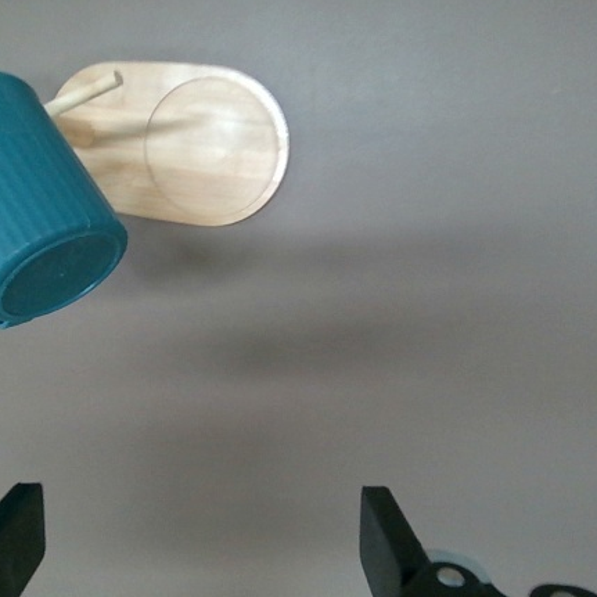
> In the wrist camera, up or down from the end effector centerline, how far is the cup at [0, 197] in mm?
Up 97 mm
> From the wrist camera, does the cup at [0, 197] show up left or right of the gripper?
Left
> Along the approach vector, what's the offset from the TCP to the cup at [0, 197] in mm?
73 mm
